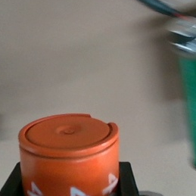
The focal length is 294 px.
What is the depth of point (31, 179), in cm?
12.4
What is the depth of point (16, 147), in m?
0.383
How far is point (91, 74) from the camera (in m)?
0.335
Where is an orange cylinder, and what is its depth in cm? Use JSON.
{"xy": [69, 172], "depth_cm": 11.6}
